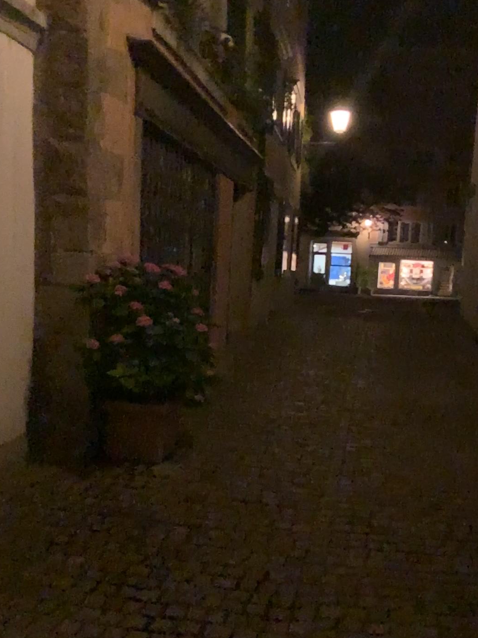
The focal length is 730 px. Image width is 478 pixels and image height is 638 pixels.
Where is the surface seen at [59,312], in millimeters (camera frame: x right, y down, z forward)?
(-1107, -38, 4569)

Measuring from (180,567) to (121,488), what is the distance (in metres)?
1.04

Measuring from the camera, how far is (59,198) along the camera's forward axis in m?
4.53

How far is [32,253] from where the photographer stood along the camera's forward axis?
14.7 ft

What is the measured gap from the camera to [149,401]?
4.78m

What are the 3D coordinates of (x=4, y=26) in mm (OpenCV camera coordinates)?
(-1267, -1582, 4059)

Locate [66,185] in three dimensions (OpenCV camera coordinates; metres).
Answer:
(-1.06, -0.82, 4.56)

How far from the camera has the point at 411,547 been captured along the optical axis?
11.7 feet

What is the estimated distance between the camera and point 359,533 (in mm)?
3757

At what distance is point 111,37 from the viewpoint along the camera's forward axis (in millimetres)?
4796

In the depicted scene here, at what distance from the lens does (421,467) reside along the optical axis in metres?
4.73

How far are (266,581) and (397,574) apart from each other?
23.8 inches

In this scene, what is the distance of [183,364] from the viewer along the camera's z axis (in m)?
4.70

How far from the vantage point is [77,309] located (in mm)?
4609
